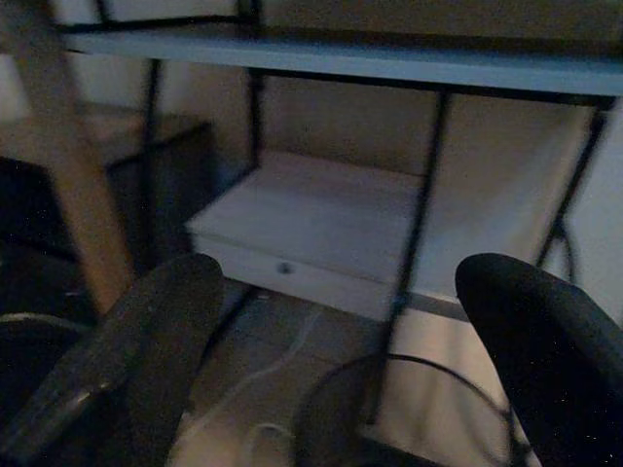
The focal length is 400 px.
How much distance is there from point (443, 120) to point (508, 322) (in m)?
0.604

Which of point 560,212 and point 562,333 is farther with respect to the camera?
point 560,212

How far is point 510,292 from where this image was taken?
0.078 metres

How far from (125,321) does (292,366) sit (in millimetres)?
787

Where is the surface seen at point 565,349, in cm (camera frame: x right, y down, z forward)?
(4.1, 1.9, 6.3)

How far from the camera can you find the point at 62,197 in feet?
1.406

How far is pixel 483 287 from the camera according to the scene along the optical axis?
88mm

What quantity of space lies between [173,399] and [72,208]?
0.449 m

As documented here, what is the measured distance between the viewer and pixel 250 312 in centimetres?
92.3

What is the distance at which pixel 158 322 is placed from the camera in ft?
0.218

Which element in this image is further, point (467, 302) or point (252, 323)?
point (252, 323)

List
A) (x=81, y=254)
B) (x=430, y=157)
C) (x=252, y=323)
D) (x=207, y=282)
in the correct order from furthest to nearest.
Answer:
(x=252, y=323) → (x=430, y=157) → (x=81, y=254) → (x=207, y=282)

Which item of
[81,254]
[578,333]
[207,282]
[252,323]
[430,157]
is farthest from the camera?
[252,323]

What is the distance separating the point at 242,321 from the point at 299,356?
162 mm

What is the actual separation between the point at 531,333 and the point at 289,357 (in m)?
0.798

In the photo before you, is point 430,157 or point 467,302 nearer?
point 467,302

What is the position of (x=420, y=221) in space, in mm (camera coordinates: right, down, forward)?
(162, -21, 609)

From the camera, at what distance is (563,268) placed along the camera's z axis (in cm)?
73.7

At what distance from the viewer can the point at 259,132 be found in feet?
2.529

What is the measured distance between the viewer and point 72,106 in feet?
1.335

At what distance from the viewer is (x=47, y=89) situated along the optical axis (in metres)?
0.378

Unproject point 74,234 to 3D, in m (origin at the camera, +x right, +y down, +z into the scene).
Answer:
(-0.283, 0.000, 0.457)

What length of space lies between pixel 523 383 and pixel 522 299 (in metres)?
0.016
